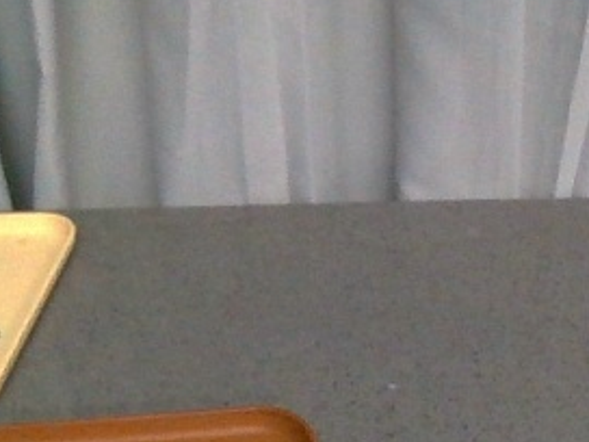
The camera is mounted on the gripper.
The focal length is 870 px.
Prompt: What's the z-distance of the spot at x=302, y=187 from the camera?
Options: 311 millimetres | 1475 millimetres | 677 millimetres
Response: 677 millimetres

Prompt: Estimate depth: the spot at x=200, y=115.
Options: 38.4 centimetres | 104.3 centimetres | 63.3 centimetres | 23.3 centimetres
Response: 63.3 centimetres

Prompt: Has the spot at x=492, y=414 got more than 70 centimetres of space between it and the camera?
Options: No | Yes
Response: No

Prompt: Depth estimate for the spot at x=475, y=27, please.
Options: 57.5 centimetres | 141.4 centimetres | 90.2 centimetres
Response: 57.5 centimetres

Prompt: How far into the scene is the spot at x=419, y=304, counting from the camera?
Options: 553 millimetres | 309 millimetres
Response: 553 millimetres

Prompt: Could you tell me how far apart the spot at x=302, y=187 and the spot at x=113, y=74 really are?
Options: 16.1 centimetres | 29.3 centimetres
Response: 16.1 centimetres

